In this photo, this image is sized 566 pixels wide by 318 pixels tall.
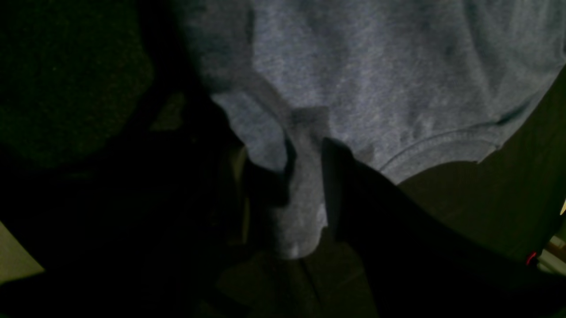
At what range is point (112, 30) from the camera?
86mm

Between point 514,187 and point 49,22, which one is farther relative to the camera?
point 514,187

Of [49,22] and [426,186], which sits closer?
[49,22]

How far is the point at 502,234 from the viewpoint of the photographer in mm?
369

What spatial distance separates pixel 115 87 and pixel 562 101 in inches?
17.16

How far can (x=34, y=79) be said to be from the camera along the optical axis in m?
0.082

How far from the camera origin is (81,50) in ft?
0.278

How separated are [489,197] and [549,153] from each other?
0.441 feet

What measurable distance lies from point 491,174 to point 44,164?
1.215ft

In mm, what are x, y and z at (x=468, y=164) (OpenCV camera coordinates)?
(179, 5, 233)

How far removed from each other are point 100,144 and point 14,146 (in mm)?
27

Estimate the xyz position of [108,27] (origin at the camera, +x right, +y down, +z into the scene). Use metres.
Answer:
(-0.062, -0.047, 0.085)

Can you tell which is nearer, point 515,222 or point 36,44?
point 36,44

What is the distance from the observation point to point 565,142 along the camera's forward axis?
1.117 ft

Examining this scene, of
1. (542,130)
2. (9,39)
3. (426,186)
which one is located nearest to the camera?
(9,39)

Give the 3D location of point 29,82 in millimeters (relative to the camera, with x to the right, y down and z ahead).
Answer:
(-87, -26, 81)

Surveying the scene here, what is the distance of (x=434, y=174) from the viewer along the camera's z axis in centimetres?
19.9

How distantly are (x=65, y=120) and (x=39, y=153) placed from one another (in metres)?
0.016

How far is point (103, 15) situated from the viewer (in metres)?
0.084

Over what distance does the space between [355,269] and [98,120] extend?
7.75 inches

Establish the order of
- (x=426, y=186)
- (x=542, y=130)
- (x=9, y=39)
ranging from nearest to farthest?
(x=9, y=39) → (x=426, y=186) → (x=542, y=130)

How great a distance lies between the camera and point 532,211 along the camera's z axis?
39.7cm

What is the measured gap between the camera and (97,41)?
0.086 metres
